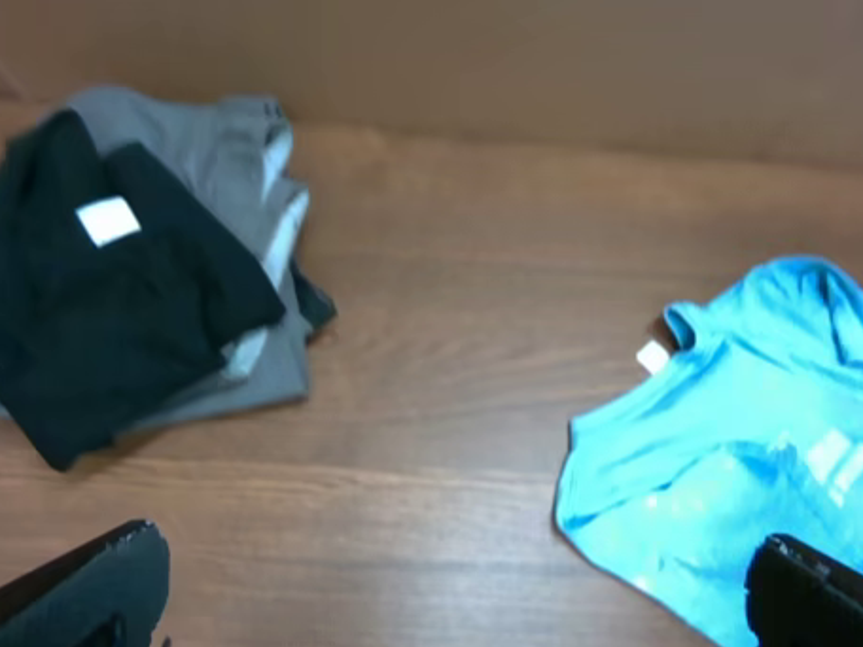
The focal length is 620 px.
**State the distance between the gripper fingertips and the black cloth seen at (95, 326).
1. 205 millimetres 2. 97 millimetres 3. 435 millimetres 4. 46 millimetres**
3.

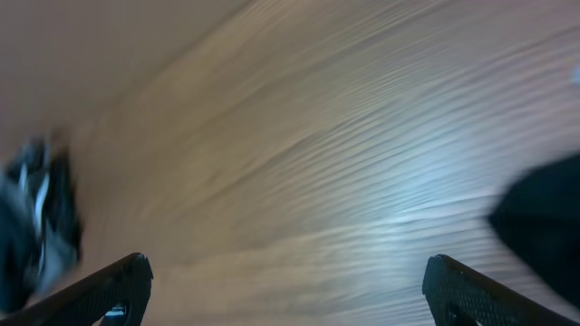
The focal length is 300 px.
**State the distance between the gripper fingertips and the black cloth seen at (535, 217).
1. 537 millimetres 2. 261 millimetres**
2.

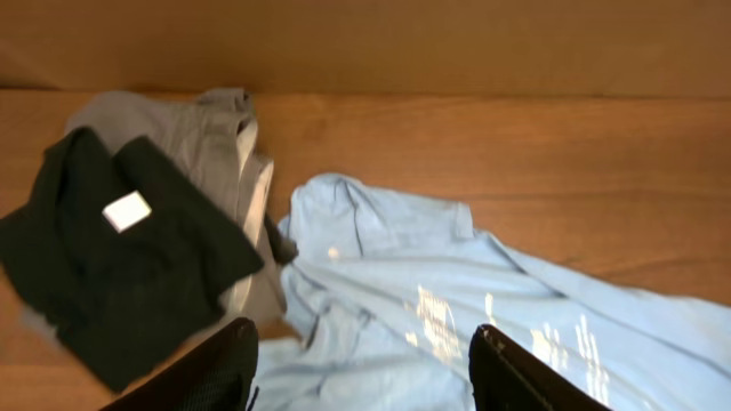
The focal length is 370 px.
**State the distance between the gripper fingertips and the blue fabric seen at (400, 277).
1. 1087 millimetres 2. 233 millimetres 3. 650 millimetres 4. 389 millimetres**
4.

